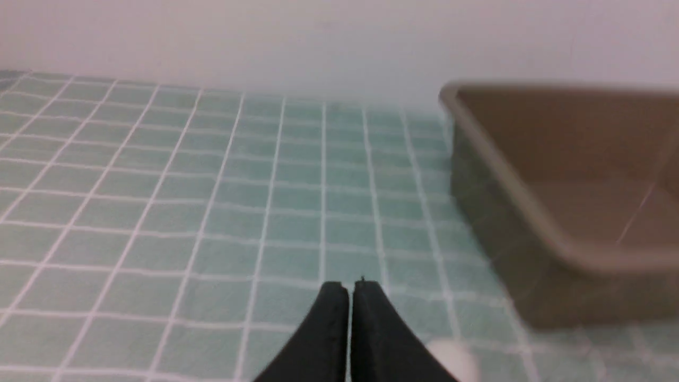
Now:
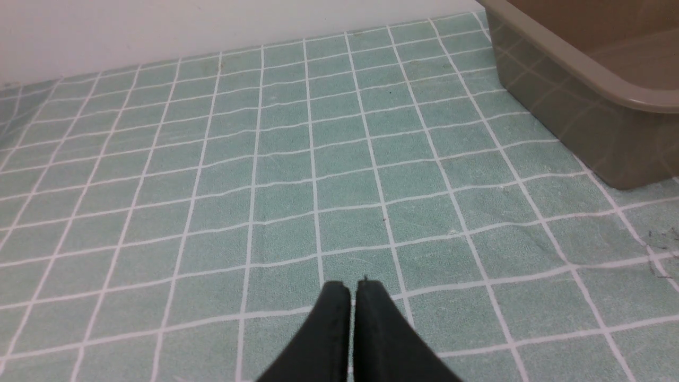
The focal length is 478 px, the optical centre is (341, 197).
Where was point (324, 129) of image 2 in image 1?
[284, 193]
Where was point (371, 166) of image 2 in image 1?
[319, 244]
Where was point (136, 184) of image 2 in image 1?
[80, 202]
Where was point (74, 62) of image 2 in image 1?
[49, 58]
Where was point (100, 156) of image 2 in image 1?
[50, 163]
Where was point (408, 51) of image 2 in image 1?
[377, 138]
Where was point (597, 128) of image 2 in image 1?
[525, 264]
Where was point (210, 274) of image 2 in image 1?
[133, 318]
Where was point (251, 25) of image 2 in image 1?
[237, 72]
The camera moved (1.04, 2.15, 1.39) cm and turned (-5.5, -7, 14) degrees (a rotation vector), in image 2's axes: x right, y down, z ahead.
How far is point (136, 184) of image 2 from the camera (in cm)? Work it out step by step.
Match in image 1: (80, 202)
Lens distortion: small
Corrected for the turn = (80, 202) rotated by (5.5, 7, -14) degrees = (154, 210)
Disparity in y = 210 - 184 = 26 px
Pixels from centre = 210 - 197 = 13 px
Depth = (focal length * move down - pixels from centre * move ahead) / disparity = (478 * 2.15 - 13 * 1.39) / 26 = (1027.7 - 18.07) / 26 = 1009.63 / 26 = 38.8 cm
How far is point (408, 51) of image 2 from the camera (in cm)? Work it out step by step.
Match in image 1: (377, 138)
Lens distortion: small
Corrected for the turn = (377, 138) rotated by (5.5, 7, -14) degrees = (415, 75)
Disparity in y = 75 - 51 = 24 px
Pixels from centre = 75 - 197 = -122 px
Depth = (focal length * move down - pixels from centre * move ahead) / disparity = (478 * 2.15 - (-122) * 1.39) / 24 = (1027.7 - (-169.58)) / 24 = 1197.28 / 24 = 49.9 cm
